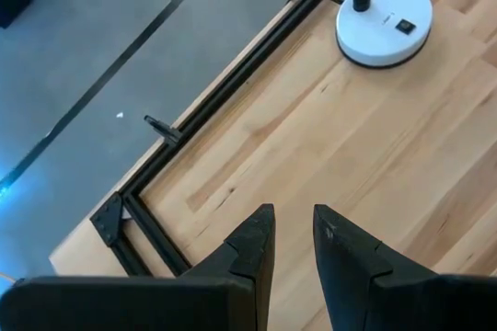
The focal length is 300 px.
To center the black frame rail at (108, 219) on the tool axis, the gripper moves 25.8 centimetres left and 17.3 centimetres down.
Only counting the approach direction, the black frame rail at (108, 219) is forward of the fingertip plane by 30.2 centimetres.
